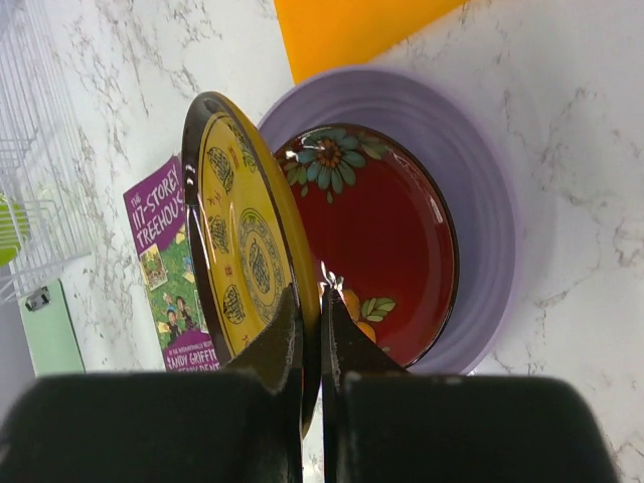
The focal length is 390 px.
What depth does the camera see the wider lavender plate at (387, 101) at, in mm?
The wider lavender plate at (387, 101) sits about 221mm away.
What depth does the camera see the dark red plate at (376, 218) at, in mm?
The dark red plate at (376, 218) sits about 232mm away.
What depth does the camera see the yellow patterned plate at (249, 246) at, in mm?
The yellow patterned plate at (249, 246) sits about 194mm away.
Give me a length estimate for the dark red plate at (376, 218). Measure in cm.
Maybe 14cm.
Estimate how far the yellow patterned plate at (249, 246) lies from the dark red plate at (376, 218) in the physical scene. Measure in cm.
Around 8cm, point to point.
